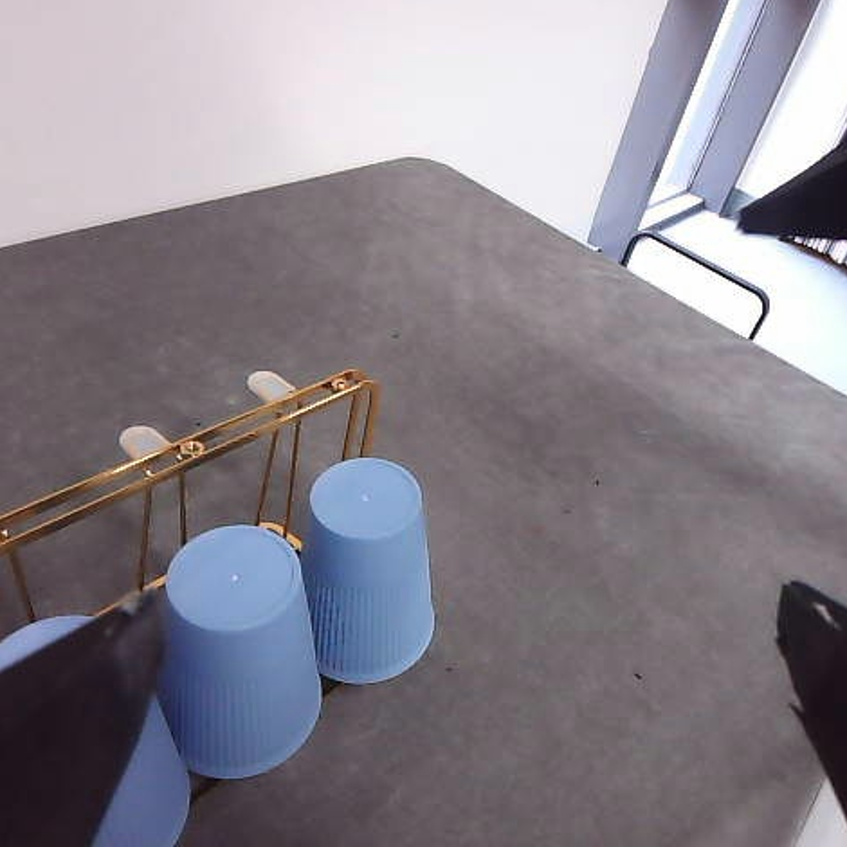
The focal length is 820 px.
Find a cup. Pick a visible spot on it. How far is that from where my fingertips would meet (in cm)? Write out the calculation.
Where the fingertips would meet: at (479, 612), depth ≈ 12.3 cm
Cup: at (364, 548), depth ≈ 40.2 cm
Forward = object depth - fingertip depth = 40.2 - 12.3 = 27.9 cm
Right of the fingertips ≈ -5.4 cm
Down from the fingertips ≈ 3.6 cm
Total distance = √(forward² + right² + down²) = √(27.9² + (-5.4)² + 3.6²) = 28.6 cm
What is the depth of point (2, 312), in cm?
68.9
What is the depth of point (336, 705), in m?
0.487
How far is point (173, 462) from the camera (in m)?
0.372
